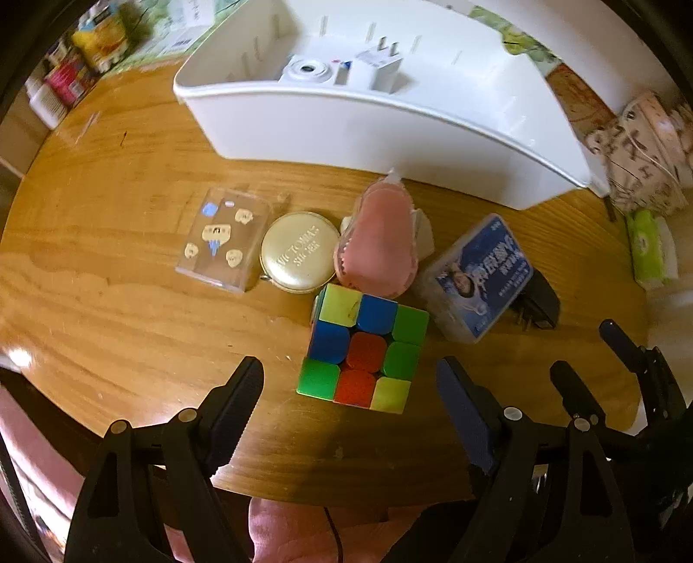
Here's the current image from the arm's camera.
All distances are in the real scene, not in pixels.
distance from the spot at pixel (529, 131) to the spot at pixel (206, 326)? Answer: About 34.4cm.
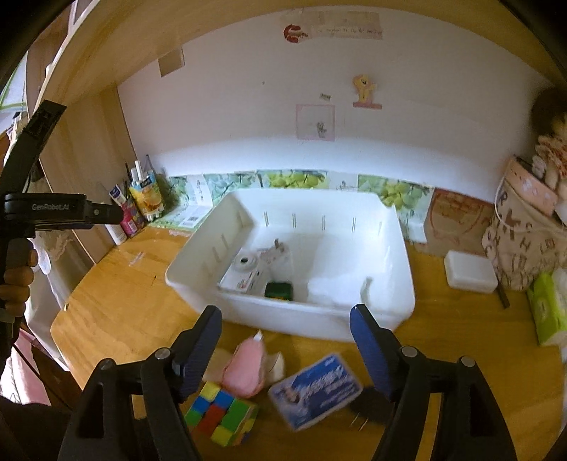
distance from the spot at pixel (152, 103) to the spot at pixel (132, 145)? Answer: About 17.6cm.
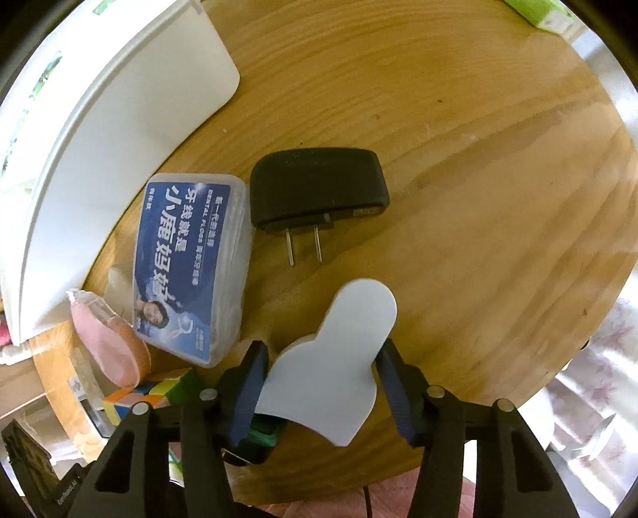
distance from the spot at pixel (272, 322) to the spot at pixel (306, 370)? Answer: About 3.5cm.
